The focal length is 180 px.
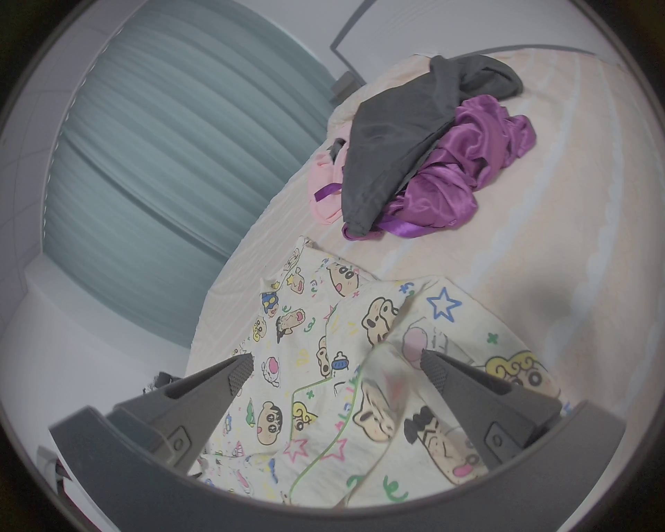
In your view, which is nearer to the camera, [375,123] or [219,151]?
[375,123]

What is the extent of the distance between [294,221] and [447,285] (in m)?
0.437

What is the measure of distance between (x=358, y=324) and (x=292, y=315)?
0.130 metres

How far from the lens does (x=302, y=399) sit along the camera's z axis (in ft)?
0.502

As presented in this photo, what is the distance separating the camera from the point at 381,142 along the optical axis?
0.732 ft

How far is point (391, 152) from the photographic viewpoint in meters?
0.190

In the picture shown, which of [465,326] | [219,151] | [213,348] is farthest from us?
[219,151]

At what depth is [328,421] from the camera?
0.432 ft

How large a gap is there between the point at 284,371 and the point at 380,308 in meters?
0.148

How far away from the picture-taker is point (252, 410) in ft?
0.648

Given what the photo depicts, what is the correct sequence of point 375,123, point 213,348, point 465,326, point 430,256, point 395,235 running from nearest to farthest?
point 465,326, point 430,256, point 395,235, point 375,123, point 213,348

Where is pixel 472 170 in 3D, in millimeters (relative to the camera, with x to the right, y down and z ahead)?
(136, -93, 133)

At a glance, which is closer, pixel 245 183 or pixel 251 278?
pixel 251 278

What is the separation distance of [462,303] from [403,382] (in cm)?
7.2

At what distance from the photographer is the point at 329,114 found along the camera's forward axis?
3.925ft

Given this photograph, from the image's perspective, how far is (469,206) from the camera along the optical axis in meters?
0.132

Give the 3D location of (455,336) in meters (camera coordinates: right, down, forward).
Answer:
(0.087, 0.049, 0.106)

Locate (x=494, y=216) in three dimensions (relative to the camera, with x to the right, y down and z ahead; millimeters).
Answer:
(144, -44, 122)

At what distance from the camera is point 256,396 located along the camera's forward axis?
0.686ft

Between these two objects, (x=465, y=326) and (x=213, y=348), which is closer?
(x=465, y=326)

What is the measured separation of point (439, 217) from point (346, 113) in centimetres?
91.6

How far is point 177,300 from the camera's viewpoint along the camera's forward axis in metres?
1.463

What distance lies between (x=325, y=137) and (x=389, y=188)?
4.769 feet
